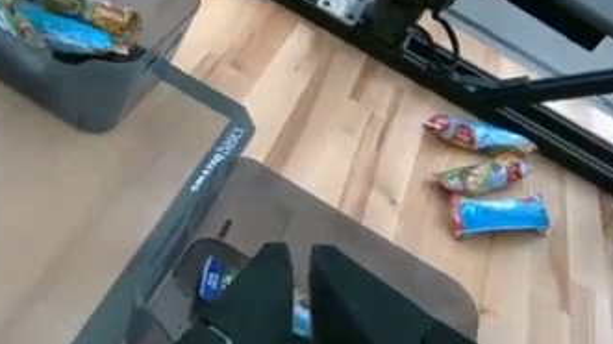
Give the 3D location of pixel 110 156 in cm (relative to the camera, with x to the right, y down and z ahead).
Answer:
(-15.2, -1.2, 44.9)

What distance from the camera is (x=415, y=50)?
0.719m

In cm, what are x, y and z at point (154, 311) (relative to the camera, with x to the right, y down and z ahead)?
(-9.9, 9.1, 38.3)

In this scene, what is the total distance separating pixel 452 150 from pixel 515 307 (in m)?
0.181

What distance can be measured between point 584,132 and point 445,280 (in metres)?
0.444

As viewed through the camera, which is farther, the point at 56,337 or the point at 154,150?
the point at 154,150

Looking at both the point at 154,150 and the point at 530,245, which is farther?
the point at 530,245

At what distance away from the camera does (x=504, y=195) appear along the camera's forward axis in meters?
0.635

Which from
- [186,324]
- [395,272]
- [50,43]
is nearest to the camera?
[186,324]

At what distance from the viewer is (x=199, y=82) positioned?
0.548 meters

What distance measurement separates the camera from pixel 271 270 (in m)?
0.093

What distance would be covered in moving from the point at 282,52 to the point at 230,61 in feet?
0.233

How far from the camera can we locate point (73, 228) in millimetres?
397

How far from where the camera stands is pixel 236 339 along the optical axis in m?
0.069

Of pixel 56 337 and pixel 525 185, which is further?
pixel 525 185

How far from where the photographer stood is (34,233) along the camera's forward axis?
0.381 meters

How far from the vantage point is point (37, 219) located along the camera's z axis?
389mm

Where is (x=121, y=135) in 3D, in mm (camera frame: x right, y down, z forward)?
(-149, -29, 467)

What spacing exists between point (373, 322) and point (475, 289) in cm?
47.9

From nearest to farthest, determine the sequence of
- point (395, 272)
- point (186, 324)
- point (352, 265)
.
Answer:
point (352, 265) → point (186, 324) → point (395, 272)

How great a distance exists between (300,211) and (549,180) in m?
0.382

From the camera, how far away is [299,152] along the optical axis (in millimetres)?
545

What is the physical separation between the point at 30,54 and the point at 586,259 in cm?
54.9
